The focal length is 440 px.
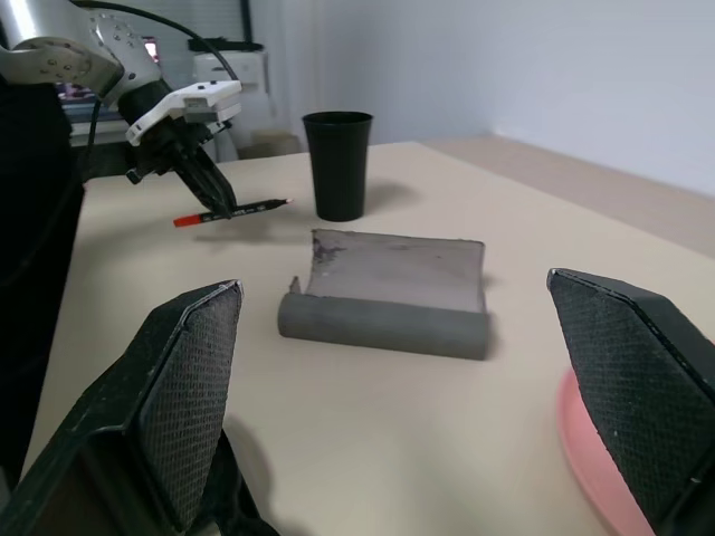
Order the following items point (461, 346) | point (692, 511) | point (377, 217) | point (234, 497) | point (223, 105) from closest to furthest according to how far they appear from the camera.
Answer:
point (692, 511) < point (234, 497) < point (461, 346) < point (223, 105) < point (377, 217)

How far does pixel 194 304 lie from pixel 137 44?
44.0 cm

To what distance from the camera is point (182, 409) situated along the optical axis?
0.222 feet

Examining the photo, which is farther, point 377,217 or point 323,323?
point 377,217

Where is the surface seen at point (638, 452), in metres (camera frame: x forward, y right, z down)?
(0.071, 0.047, 0.030)

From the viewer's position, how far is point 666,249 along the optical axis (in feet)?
1.517

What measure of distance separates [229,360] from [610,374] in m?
0.074

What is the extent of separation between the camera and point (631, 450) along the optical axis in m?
0.072

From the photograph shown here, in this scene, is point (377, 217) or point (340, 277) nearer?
point (340, 277)

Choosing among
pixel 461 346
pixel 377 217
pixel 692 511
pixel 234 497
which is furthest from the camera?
pixel 377 217

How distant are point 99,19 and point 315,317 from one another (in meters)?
0.333

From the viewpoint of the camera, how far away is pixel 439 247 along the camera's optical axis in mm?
366

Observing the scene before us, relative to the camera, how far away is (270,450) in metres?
0.248

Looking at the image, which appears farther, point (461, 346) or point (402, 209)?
point (402, 209)

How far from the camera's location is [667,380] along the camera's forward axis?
64 mm

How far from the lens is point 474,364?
306 mm

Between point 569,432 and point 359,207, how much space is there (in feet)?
1.189

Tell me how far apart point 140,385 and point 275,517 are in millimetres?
185

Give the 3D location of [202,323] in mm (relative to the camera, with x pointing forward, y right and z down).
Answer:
(77, -26, 10)

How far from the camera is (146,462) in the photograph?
0.193 ft

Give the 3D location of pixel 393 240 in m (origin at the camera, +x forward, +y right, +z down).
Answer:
(0.372, 0.036, -0.023)

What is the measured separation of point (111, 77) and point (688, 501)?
0.481 m

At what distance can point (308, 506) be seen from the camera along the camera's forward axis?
21.7cm
